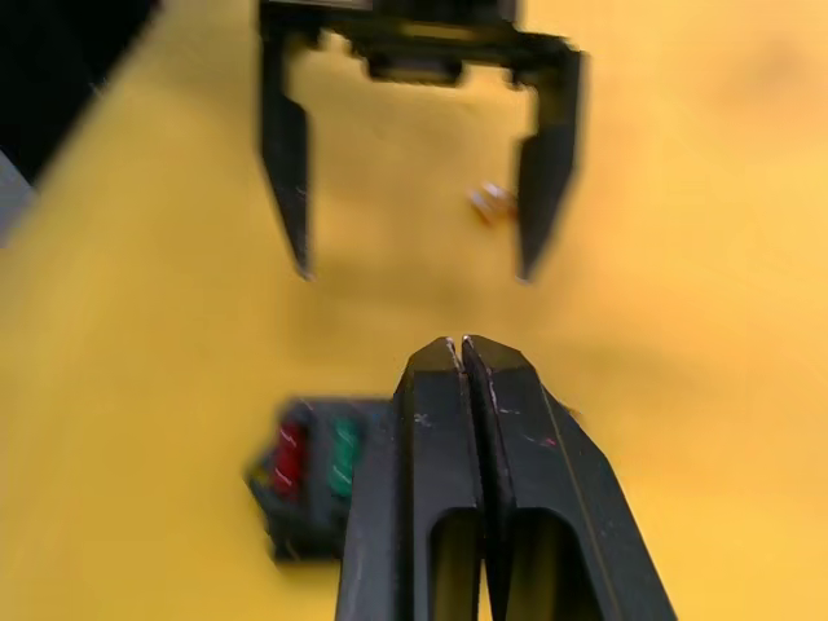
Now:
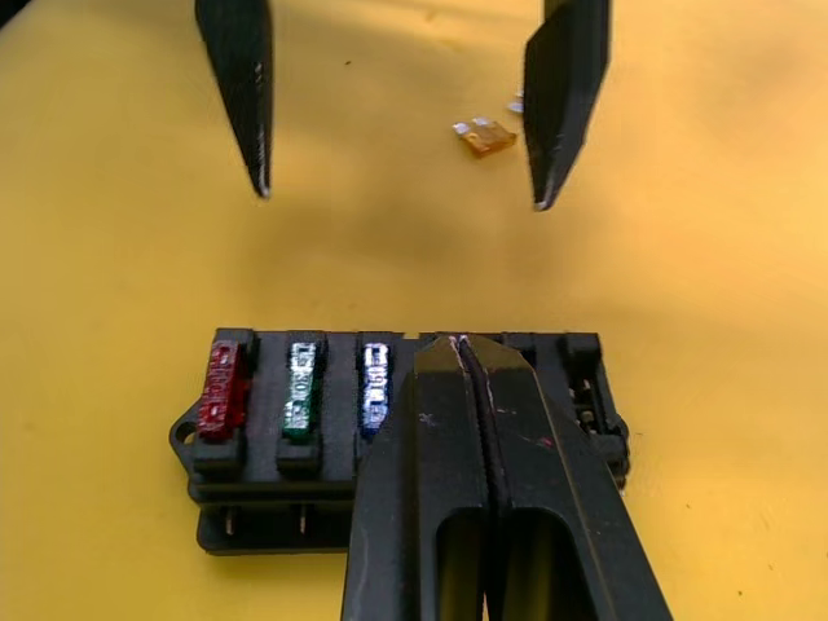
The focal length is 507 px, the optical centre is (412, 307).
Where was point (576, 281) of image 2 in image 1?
[565, 344]
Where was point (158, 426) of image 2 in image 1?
[232, 461]
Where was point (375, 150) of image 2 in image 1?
[401, 219]
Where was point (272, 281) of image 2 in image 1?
[316, 341]
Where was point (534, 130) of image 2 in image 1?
[532, 224]
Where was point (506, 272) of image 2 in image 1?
[507, 335]
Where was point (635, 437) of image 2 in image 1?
hidden
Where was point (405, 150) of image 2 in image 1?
[426, 219]
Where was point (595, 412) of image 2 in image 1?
hidden
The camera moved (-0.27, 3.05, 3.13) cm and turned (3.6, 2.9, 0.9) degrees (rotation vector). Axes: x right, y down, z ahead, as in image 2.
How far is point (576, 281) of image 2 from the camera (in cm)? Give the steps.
In image 1: (565, 344)
Lens distortion: small
Without the rotation = (565, 344) rotated by (-3.6, -2.9, -0.9) degrees = (539, 373)
Shift in y = 373 − 281 = 92 px
Pixels from centre = 373 − 307 = 66 px
Depth = (focal length × move down − pixels from centre × move ahead) ÷ shift = (507 × 3.05 − 66 × 3.13) ÷ 92 = (1546.35 − 206.58) ÷ 92 = 1339.77 ÷ 92 = 14.6 cm
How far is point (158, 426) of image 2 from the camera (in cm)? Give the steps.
In image 1: (232, 461)
Lens distortion: small
Without the rotation = (232, 461) rotated by (-3.6, -2.9, -0.9) degrees = (201, 503)
Shift in y = 503 − 426 = 77 px
Pixels from centre = 503 − 307 = 196 px
Depth = (focal length × move down − pixels from centre × move ahead) ÷ shift = (507 × 3.05 − 196 × 3.13) ÷ 77 = (1546.35 − 613.48) ÷ 77 = 932.87 ÷ 77 = 12.1 cm
